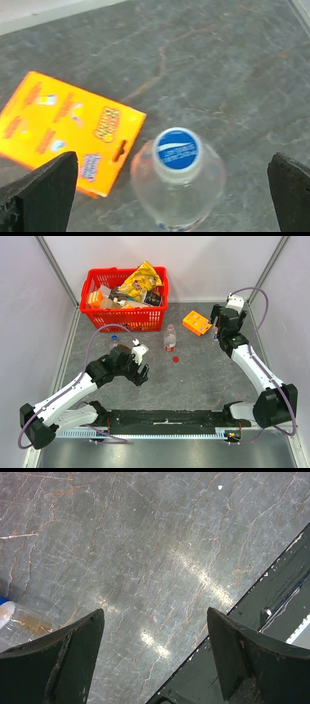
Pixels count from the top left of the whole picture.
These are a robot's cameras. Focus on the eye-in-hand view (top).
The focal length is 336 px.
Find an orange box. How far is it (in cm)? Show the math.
Position in the image: (63, 128)
Opposite edges: (6, 105), (126, 159)
Size in pixels = sqrt((126 - 6)**2 + (159 - 105)**2) = 132 px
True size ~ 15.4 cm
Depth = focal length * true size / size in pixels = 336 * 15.4 / 132 = 39.2 cm
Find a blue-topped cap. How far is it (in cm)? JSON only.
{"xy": [178, 148], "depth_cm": 19.8}
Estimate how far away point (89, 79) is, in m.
0.446
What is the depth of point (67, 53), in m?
0.464
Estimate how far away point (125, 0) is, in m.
0.503
